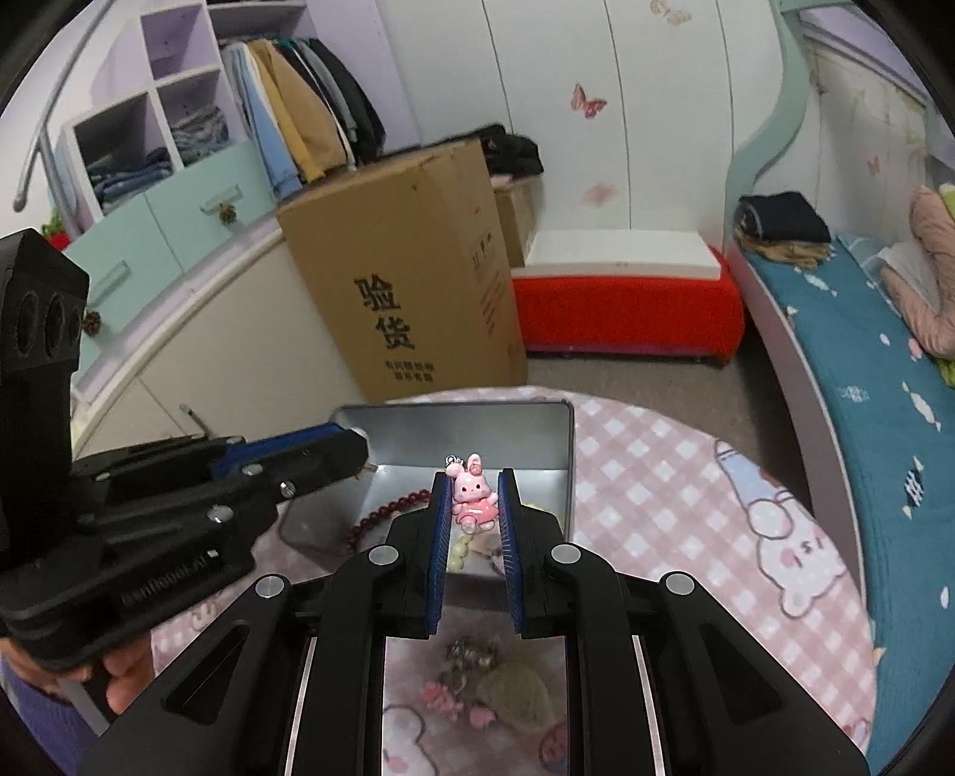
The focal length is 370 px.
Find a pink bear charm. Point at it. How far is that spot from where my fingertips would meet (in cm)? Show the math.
Where the fingertips would meet: at (474, 500), depth ≈ 12.9 cm
Pink bear charm: at (476, 502), depth ≈ 13.9 cm
Ahead = object depth - fingertip depth = 13.9 - 12.9 = 1.0 cm
Right of the fingertips ≈ 0.1 cm
Down from the fingertips ≈ 0.4 cm
Total distance = √(ahead² + right² + down²) = √(1.0² + 0.1² + 0.4²) = 1.1 cm
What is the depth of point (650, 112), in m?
0.864
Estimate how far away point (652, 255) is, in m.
1.035
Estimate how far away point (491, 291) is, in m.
0.914
